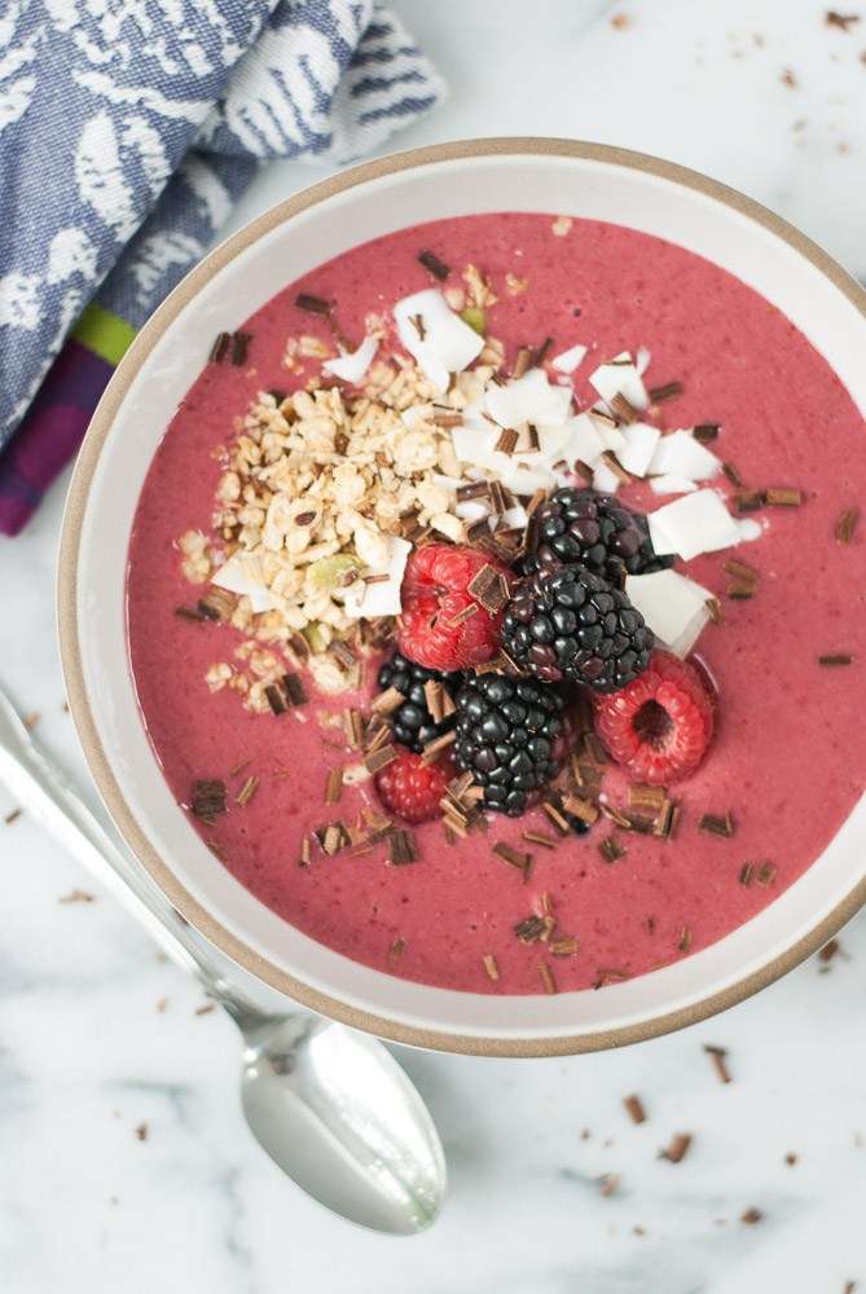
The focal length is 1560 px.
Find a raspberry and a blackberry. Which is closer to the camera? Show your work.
Raspberry: at (658, 721), depth ≈ 26.5 cm
Blackberry: at (576, 629), depth ≈ 23.9 cm
Comparison: 23.9 < 26.5
Answer: blackberry
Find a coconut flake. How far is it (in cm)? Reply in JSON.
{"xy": [436, 337], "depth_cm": 26.6}
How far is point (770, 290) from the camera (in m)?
0.265
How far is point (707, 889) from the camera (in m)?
0.268
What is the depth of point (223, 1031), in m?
0.290
